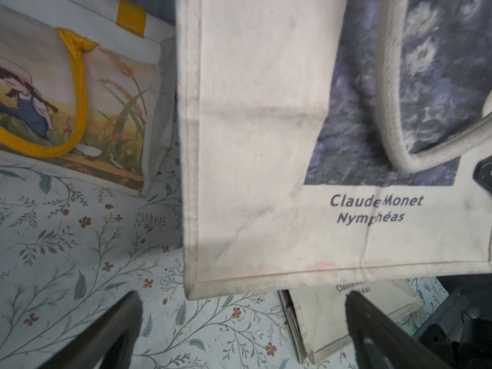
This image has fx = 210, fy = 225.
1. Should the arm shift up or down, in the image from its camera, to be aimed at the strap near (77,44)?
Up
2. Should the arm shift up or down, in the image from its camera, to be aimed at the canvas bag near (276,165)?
Up
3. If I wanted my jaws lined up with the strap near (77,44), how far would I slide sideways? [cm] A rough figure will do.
16 centimetres to the left
